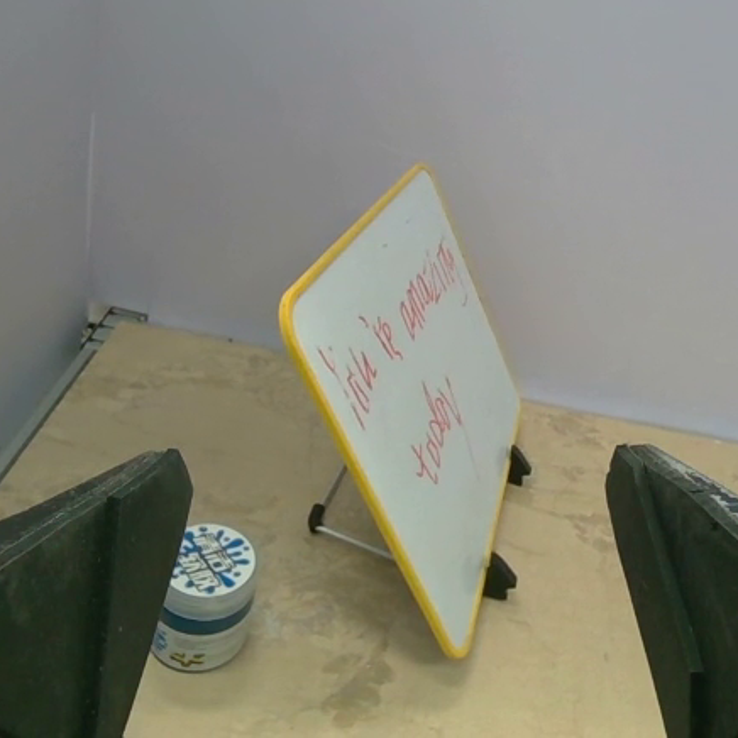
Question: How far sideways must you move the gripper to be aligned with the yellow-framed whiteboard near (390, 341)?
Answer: 26 mm to the left

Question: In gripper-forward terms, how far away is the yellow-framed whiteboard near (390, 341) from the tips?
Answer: about 261 mm

